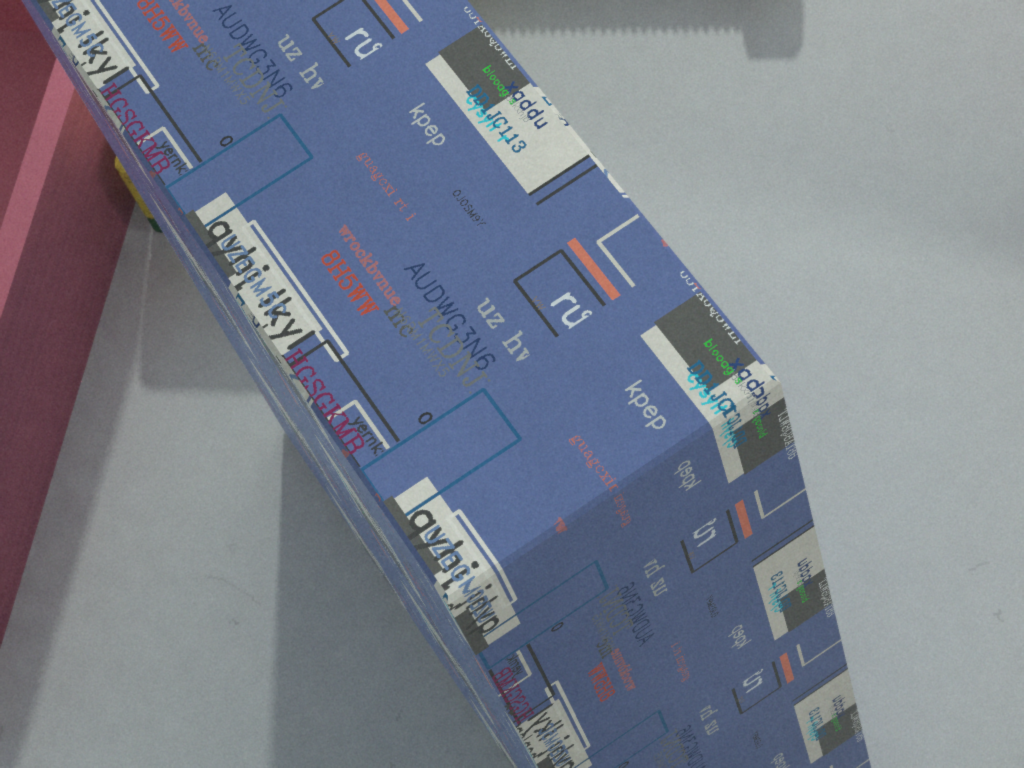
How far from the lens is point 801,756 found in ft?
1.610

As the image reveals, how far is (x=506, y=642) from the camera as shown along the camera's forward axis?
38.8 centimetres

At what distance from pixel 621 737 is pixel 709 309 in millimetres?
90

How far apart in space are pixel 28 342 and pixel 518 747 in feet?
0.677

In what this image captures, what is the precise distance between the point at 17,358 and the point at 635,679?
23.6 centimetres

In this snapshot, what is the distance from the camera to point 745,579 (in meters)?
0.418

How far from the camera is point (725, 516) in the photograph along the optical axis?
1.303 feet

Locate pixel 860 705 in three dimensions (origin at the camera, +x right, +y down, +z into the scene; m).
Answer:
(0.075, 0.069, 0.567)

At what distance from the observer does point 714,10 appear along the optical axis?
2.161 ft

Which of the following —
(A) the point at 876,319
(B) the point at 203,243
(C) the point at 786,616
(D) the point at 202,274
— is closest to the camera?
(B) the point at 203,243

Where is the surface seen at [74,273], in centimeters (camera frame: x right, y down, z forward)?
(-10.5, -2.7, 63.6)

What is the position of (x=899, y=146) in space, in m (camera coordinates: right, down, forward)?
(0.093, -0.057, 0.630)

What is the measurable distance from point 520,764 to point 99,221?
20.6 centimetres

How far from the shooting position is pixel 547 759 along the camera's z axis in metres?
0.427

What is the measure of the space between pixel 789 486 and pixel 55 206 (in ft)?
0.895

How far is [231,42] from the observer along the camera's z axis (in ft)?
1.384

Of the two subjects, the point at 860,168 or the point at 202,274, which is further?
the point at 860,168

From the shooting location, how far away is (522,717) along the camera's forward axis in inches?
16.15

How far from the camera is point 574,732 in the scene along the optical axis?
1.396ft

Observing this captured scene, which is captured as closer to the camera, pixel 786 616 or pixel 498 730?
pixel 786 616

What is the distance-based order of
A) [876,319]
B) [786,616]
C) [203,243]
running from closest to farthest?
[203,243]
[786,616]
[876,319]

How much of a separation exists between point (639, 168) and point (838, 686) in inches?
7.87
